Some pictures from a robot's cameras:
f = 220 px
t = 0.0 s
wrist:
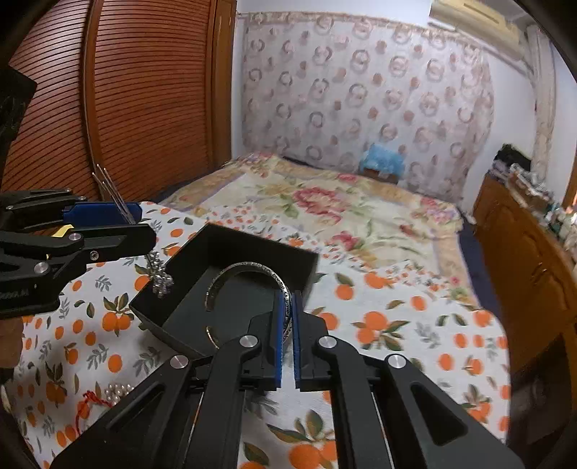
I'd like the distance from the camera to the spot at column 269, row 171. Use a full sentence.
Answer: The distance between the lens and the spot at column 269, row 171 is 124.1 centimeters.
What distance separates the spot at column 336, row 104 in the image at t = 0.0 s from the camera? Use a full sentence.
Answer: The spot at column 336, row 104 in the image at t = 0.0 s sits 160.3 centimeters from the camera.
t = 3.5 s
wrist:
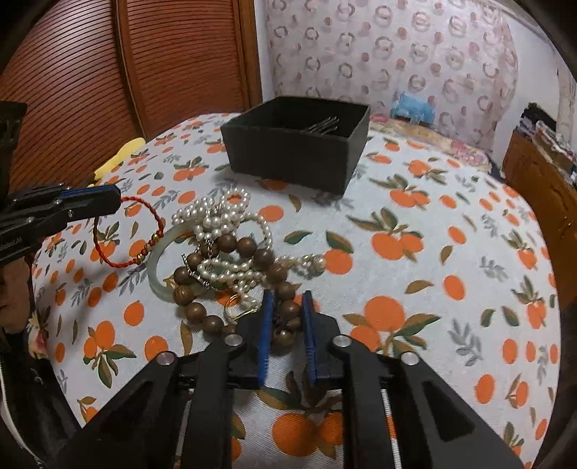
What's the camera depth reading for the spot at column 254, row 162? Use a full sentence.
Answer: The z-distance from the camera to the spot at column 254, row 162 is 21.2 centimeters.
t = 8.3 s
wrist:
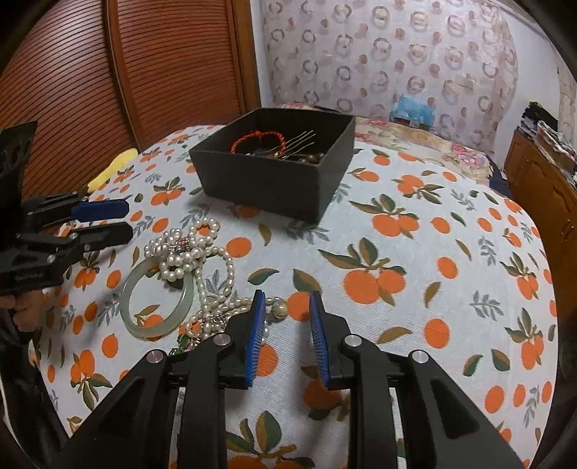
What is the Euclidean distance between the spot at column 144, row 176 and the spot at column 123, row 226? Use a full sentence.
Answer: The Euclidean distance from the spot at column 144, row 176 to the spot at column 123, row 226 measures 21.0 centimeters.
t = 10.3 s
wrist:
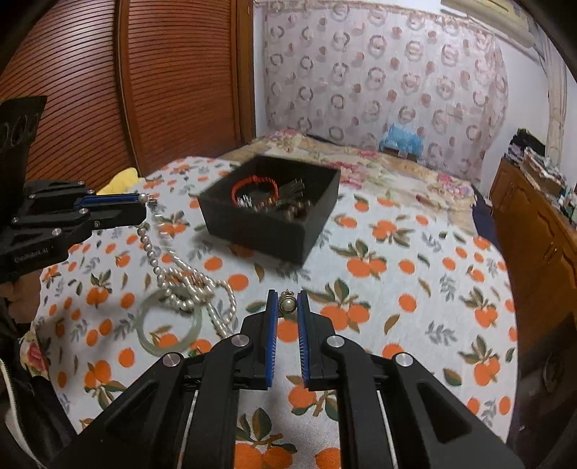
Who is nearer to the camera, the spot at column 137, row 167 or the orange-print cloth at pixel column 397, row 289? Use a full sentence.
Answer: Of the spot at column 137, row 167 and the orange-print cloth at pixel column 397, row 289, the one in front from the camera's view is the orange-print cloth at pixel column 397, row 289.
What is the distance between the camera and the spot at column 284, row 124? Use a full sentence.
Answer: The depth of the spot at column 284, row 124 is 208.0 centimeters.
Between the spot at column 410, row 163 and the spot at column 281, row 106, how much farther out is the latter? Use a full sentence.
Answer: Along the optical axis, the spot at column 281, row 106 lies beyond the spot at column 410, row 163 by 83.2 centimeters.
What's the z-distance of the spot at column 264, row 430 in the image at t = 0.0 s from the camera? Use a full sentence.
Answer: The distance from the camera to the spot at column 264, row 430 in the image at t = 0.0 s is 12.9 centimeters.
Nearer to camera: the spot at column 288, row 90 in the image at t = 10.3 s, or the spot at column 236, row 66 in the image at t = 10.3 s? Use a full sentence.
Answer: Looking at the spot at column 288, row 90 in the image at t = 10.3 s and the spot at column 236, row 66 in the image at t = 10.3 s, what sits nearer the lens is the spot at column 236, row 66 in the image at t = 10.3 s.
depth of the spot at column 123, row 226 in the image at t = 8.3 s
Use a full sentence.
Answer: The spot at column 123, row 226 in the image at t = 8.3 s is at a depth of 13.2 centimeters.
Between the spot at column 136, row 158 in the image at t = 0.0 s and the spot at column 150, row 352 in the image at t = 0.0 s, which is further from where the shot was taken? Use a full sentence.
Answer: Looking at the spot at column 150, row 352 in the image at t = 0.0 s and the spot at column 136, row 158 in the image at t = 0.0 s, the one further back is the spot at column 136, row 158 in the image at t = 0.0 s.
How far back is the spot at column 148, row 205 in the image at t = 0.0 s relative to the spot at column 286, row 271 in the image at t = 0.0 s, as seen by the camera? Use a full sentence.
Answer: From the camera, the spot at column 148, row 205 in the image at t = 0.0 s is more distant than the spot at column 286, row 271 in the image at t = 0.0 s by 14.7 centimeters.
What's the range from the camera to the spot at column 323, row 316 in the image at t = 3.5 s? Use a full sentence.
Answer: The z-distance from the camera to the spot at column 323, row 316 in the image at t = 3.5 s is 9.6 centimeters.
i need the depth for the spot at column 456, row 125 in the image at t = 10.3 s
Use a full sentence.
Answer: Looking through the camera, the spot at column 456, row 125 in the image at t = 10.3 s is about 127.3 centimeters away.
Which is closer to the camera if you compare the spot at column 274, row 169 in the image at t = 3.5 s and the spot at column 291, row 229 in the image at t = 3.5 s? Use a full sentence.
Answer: Between the spot at column 274, row 169 in the image at t = 3.5 s and the spot at column 291, row 229 in the image at t = 3.5 s, the one that comes first in depth is the spot at column 291, row 229 in the image at t = 3.5 s.
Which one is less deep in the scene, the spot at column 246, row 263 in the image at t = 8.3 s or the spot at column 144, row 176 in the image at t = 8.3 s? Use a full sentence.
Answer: Between the spot at column 246, row 263 in the image at t = 8.3 s and the spot at column 144, row 176 in the image at t = 8.3 s, the one that comes first in depth is the spot at column 246, row 263 in the image at t = 8.3 s.
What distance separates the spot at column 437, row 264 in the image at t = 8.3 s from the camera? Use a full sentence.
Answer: The distance from the camera to the spot at column 437, row 264 in the image at t = 8.3 s is 14.6 centimeters.
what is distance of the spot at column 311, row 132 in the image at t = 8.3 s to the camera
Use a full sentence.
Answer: The scene depth at the spot at column 311, row 132 in the image at t = 8.3 s is 23.9 centimeters.
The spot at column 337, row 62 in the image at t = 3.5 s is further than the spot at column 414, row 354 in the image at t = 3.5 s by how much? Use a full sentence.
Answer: Seen from the camera, the spot at column 337, row 62 in the image at t = 3.5 s lies further off than the spot at column 414, row 354 in the image at t = 3.5 s by about 139.3 centimeters.
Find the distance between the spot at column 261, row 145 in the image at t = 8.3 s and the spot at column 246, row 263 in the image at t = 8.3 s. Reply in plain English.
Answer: Straight-line distance, the spot at column 261, row 145 in the image at t = 8.3 s to the spot at column 246, row 263 in the image at t = 8.3 s: 18.4 centimeters.
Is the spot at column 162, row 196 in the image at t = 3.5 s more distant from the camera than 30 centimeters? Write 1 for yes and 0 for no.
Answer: 0
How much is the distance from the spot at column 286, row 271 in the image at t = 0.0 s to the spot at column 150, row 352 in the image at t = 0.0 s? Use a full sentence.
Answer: The real-world distance between the spot at column 286, row 271 in the image at t = 0.0 s and the spot at column 150, row 352 in the image at t = 0.0 s is approximately 16.6 centimeters.
